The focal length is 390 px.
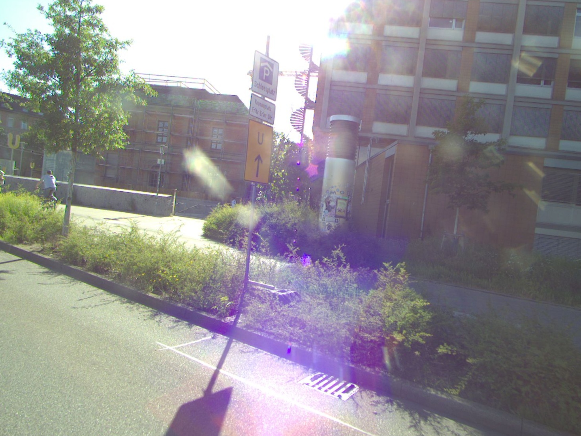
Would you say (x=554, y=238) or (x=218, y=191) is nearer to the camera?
(x=554, y=238)

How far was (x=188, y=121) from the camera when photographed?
43591mm

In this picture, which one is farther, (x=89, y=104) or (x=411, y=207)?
(x=411, y=207)

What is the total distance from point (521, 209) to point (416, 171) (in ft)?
15.8

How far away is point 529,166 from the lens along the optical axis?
17177 millimetres

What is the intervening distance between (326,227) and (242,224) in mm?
3251

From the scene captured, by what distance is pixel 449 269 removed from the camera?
33.8 ft

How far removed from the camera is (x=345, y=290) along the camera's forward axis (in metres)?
5.54

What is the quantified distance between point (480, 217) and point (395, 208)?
3.71 meters

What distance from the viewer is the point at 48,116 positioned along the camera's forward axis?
27.8 feet

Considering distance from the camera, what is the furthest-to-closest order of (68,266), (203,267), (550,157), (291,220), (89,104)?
1. (550,157)
2. (291,220)
3. (89,104)
4. (68,266)
5. (203,267)

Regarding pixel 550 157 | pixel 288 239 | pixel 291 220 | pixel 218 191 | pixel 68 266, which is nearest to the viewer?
pixel 68 266

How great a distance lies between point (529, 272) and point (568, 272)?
0.83 m

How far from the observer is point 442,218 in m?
17.8

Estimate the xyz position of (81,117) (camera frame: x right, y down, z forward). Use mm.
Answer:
(-4572, -2105, 8568)

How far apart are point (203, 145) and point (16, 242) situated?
36291mm

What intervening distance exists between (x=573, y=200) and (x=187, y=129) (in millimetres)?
36744

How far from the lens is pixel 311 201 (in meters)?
29.1

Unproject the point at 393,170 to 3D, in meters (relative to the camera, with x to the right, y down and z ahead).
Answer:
(5.47, -2.40, 20.69)

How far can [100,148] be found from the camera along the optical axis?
31.5ft

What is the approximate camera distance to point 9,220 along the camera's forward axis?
979 centimetres

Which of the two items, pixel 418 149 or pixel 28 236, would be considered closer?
pixel 28 236

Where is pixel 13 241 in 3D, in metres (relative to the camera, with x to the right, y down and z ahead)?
(-6.39, 0.52, 9.05)
